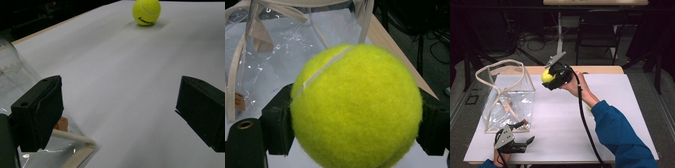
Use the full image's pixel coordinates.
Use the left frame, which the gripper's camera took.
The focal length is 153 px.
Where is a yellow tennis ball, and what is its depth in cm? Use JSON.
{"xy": [147, 12], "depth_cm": 34.0}
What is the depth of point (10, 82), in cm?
25.3
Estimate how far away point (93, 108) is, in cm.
18.8
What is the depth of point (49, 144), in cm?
15.4
